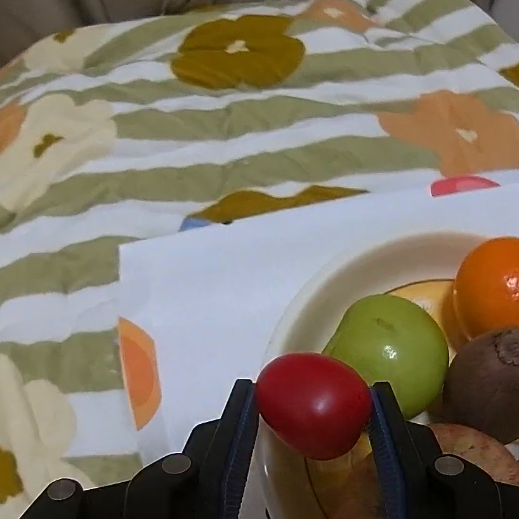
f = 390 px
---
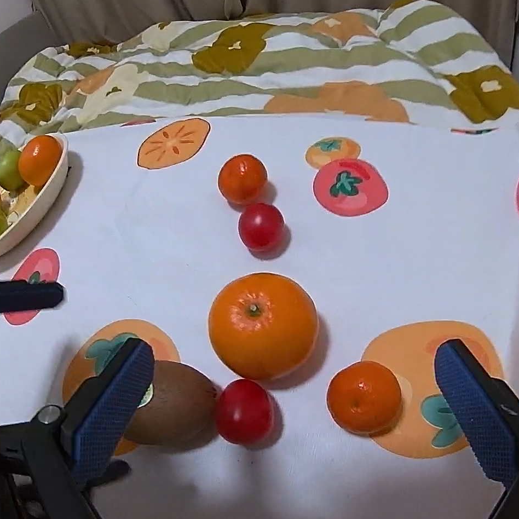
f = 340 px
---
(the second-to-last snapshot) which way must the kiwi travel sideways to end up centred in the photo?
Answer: left
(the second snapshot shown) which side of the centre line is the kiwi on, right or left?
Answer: left
